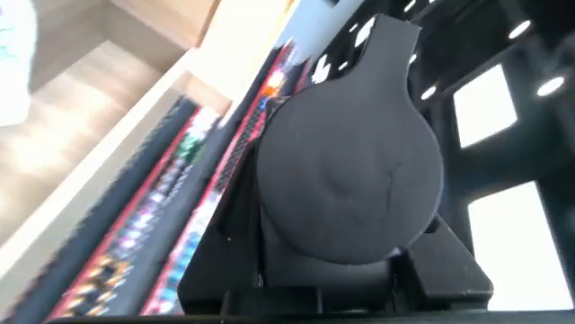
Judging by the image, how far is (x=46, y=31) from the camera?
1.965ft

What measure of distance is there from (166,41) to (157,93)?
209 mm

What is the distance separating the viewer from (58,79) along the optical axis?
0.72 m

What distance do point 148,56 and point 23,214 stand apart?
0.53 m

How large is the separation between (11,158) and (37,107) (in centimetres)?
13.9

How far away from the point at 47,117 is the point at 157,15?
382mm

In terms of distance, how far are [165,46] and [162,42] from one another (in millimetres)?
13

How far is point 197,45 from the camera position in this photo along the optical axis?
834 mm

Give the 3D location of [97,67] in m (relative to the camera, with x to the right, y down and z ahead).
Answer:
(-0.528, -0.260, 0.799)

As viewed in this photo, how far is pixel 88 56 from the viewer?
79.2 centimetres

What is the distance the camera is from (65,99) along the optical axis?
0.71 meters

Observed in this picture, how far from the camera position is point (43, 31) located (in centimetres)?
59.4

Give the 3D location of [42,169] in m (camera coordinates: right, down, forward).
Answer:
(-0.522, 0.018, 0.612)

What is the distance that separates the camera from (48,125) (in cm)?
65.8

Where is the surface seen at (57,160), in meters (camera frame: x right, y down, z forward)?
(-0.509, -0.001, 0.637)

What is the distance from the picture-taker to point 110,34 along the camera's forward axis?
33.20 inches

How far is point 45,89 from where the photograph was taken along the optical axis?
69.0 cm

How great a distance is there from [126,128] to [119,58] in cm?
35.5
